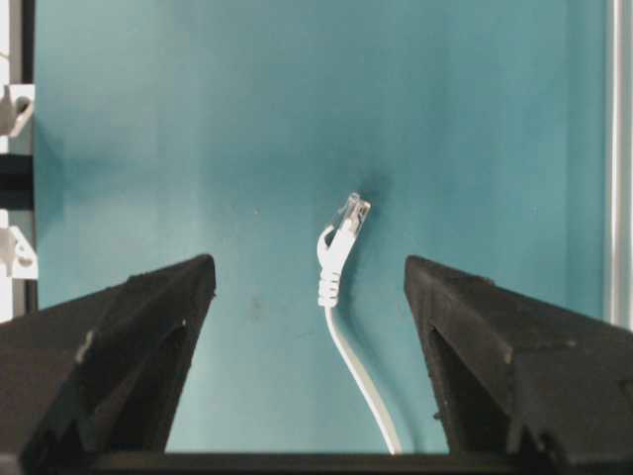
<question>Is the spot at pixel (433, 198) nearer to the point the photo was taken from than the spot at pixel (26, 374)?</question>
<answer>no</answer>
<question>How far off is the spot at pixel (213, 387) from the spot at pixel (433, 198) (cm)? A rough figure will do. Answer in a sentence.</question>
<answer>Between the spot at pixel (433, 198) and the spot at pixel (213, 387), the distance is 11 cm.</answer>
<question>Checking: how far is the spot at pixel (165, 18) from my camera right now (cm)? A rough figure will do. Answer in a sentence.</question>
<answer>From the viewpoint of this photo, the spot at pixel (165, 18) is 23 cm away.</answer>
<question>How far into the scene is the spot at pixel (144, 62), counting from the camera (cm)? A rough figure will do. Answer in a sentence.</question>
<answer>From where the picture was taken, the spot at pixel (144, 62) is about 24 cm away.</answer>
